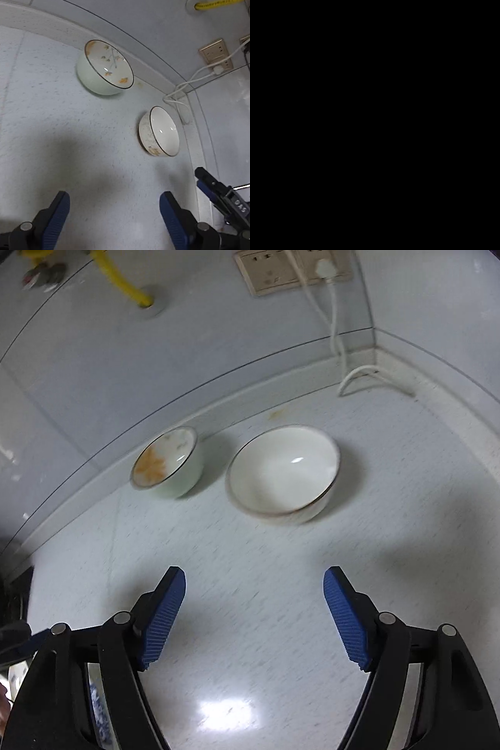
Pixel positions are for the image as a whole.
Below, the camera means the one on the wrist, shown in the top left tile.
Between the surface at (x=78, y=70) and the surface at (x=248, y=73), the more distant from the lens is the surface at (x=248, y=73).
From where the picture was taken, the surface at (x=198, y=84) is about 21.5 inches away.
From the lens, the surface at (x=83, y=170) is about 9.4 inches away.
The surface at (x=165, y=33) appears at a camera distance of 13.5 inches.
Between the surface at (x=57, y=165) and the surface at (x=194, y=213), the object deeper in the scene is the surface at (x=194, y=213).
